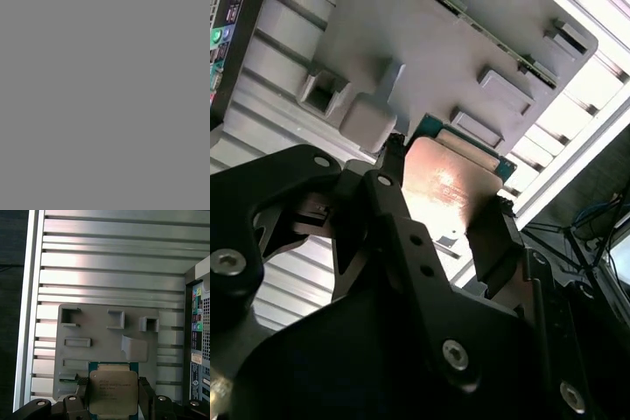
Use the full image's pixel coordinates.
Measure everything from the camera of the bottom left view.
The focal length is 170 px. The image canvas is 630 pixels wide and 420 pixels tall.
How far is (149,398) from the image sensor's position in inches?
4.59

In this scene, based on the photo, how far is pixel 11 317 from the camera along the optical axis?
1218 millimetres

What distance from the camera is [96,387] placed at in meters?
0.15

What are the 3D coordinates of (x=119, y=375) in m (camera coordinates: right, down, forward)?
(0.013, 0.053, 0.152)

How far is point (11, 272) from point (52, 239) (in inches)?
40.27

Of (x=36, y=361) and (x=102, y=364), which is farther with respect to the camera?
(x=36, y=361)

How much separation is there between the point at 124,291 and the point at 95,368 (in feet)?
0.82

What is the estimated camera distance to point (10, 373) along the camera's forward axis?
46.57 inches

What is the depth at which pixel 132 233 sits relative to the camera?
39.6 centimetres

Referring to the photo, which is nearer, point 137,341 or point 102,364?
point 102,364

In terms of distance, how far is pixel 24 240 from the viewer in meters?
1.28

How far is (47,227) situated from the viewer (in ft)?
1.30

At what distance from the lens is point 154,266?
39.1cm

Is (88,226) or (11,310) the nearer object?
(88,226)

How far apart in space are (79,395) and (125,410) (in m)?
0.05

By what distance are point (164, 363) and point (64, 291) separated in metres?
0.27

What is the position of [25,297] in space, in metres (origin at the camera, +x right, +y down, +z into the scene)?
(-0.177, -0.039, 0.384)
